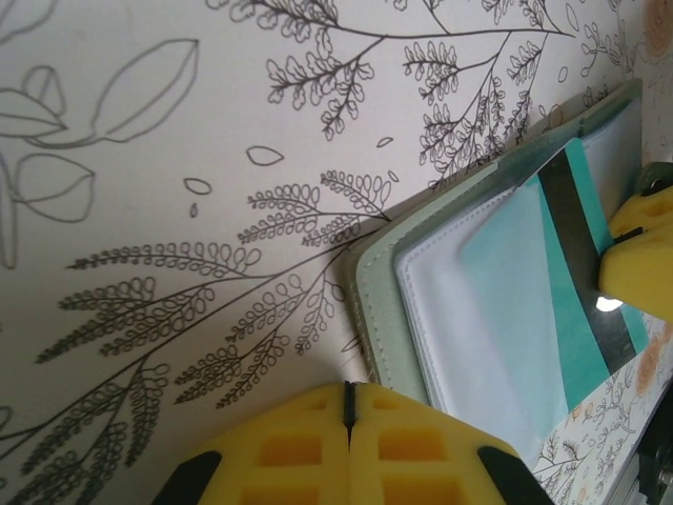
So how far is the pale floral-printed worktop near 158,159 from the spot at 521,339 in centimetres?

Roughly 10.7 cm in a straight line.

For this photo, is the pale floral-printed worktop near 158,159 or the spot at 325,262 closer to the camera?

It looks like the pale floral-printed worktop near 158,159 is nearer.

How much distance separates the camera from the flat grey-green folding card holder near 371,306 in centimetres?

I'd say 9.0 cm.

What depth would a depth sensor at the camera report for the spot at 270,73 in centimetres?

Looks like 7.1 cm.

